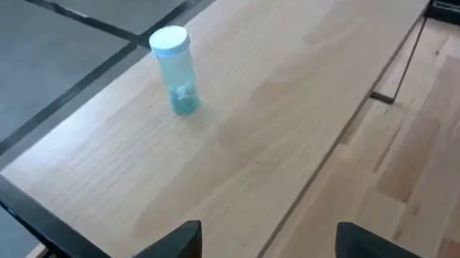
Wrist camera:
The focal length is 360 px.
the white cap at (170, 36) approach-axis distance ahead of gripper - 6 inches
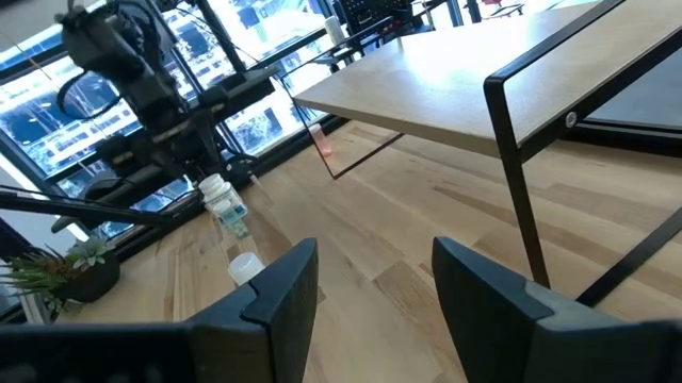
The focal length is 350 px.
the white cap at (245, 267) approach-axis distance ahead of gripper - 8 inches
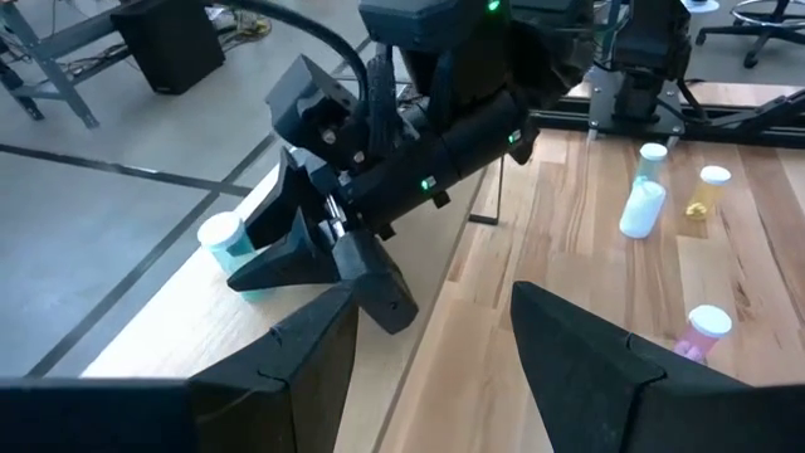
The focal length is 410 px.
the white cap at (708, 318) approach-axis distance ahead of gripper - 7 inches
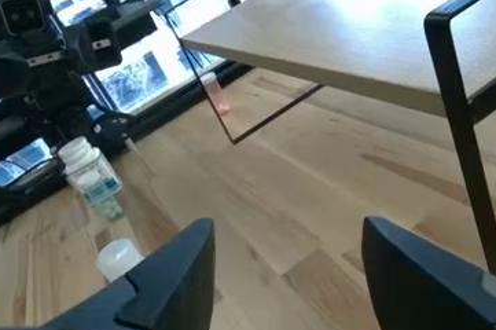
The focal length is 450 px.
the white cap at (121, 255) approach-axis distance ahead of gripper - 8 inches
